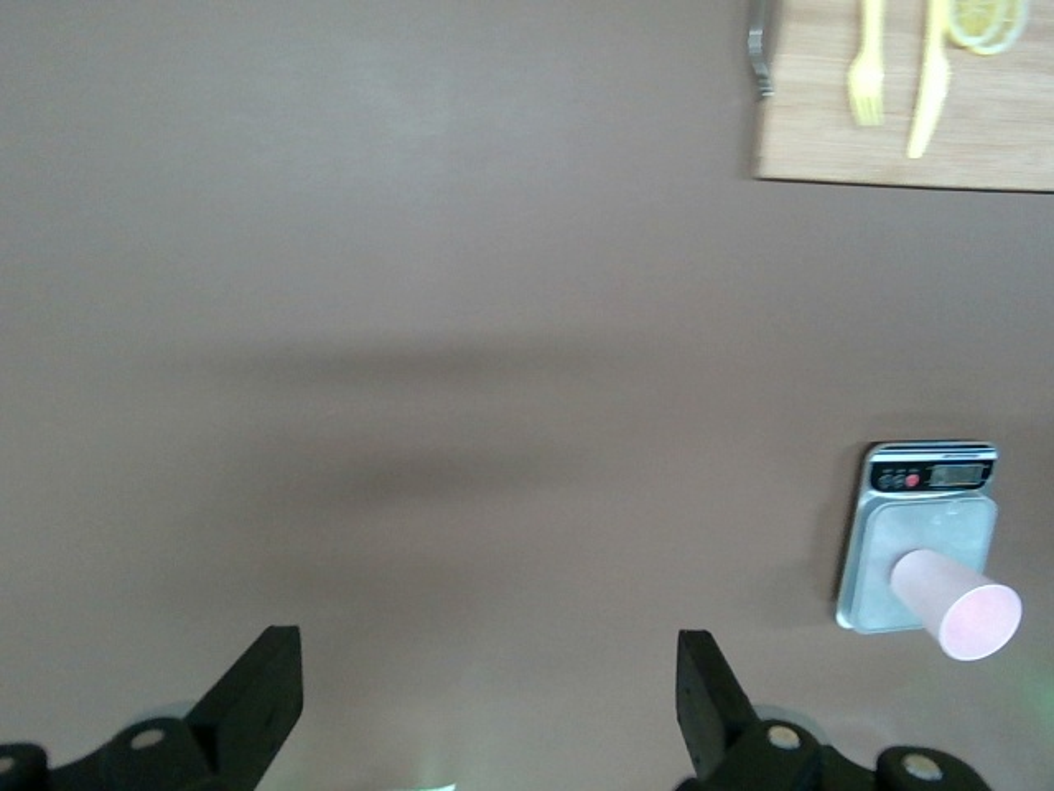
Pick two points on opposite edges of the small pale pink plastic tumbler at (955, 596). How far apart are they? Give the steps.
Actual size ≈ 7.2 cm
Opposite edges: (935, 637), (970, 568)
Apparent size = √((970 - 935)² + (637 - 568)²) = 77 px
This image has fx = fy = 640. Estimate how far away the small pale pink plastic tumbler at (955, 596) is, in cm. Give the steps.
Distance = focal length × actual size / apparent size = 640 × 7.2 / 77 = 59.8 cm
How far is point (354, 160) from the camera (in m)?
0.474
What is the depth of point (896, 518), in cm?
61.5
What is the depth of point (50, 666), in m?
0.543
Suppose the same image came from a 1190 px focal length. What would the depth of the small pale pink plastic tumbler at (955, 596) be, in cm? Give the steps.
Distance = focal length × actual size / apparent size = 1190 × 7.2 / 77 = 111.3 cm
